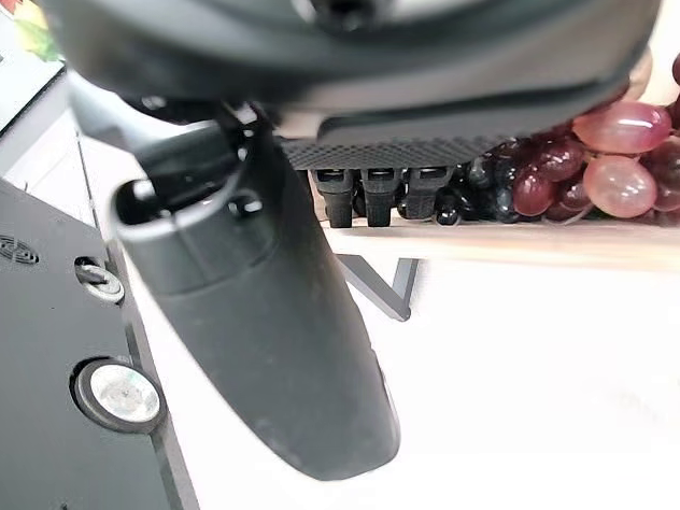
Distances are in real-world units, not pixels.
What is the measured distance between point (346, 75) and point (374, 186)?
86 mm

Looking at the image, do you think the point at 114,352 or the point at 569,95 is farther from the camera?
the point at 114,352

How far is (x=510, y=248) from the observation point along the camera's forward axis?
124 mm

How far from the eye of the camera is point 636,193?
119 mm

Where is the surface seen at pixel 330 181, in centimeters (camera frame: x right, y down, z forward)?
(-0.4, -2.9, 12.5)

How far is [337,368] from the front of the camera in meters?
0.067

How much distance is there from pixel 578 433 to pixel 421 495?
0.691 ft

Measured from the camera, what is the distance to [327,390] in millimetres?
67

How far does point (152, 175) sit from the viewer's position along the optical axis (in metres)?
0.050

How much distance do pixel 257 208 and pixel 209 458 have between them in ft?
2.290

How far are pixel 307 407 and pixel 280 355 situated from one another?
1.6 centimetres

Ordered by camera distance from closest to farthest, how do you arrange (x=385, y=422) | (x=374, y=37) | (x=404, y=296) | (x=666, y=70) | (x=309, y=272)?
(x=374, y=37), (x=309, y=272), (x=385, y=422), (x=666, y=70), (x=404, y=296)

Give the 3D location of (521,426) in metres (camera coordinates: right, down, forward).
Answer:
(0.230, 0.218, 0.402)

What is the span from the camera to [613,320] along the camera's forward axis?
0.407 m

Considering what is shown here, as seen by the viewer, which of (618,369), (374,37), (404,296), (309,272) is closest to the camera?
(374,37)

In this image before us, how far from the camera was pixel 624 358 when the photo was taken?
1.263 feet

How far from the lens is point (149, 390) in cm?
70.9

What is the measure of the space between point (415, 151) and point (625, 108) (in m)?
0.101

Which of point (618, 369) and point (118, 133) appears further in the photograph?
point (618, 369)

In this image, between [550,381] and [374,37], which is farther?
[550,381]

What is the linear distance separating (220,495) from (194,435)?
131 millimetres

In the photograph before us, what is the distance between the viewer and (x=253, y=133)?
5.3 centimetres

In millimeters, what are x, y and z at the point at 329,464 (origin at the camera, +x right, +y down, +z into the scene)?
(-3, 52, 78)
